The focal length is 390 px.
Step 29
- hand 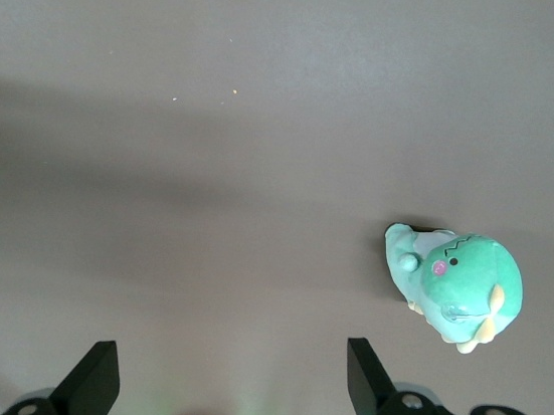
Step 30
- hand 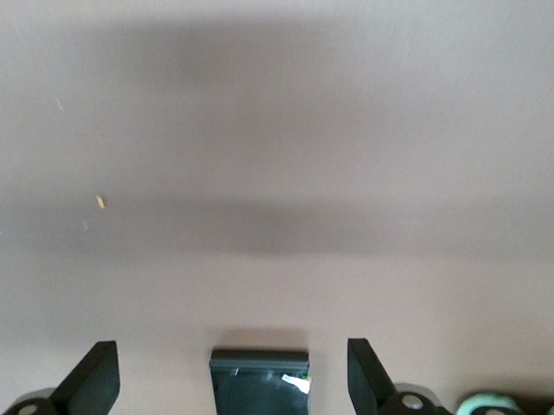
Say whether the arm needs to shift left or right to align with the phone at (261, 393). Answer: Right
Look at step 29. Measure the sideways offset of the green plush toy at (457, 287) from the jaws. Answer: Right by 22.5 cm
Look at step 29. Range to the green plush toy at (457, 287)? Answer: 41.1 cm
